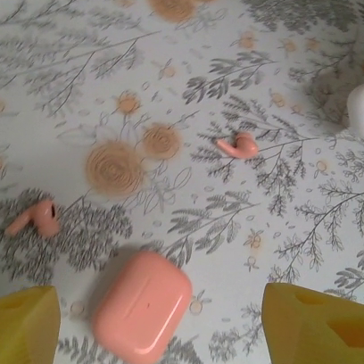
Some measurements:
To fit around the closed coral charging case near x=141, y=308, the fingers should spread 1.7 in.
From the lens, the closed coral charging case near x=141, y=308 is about 7.5 in away.
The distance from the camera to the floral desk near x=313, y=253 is 10.1 in.
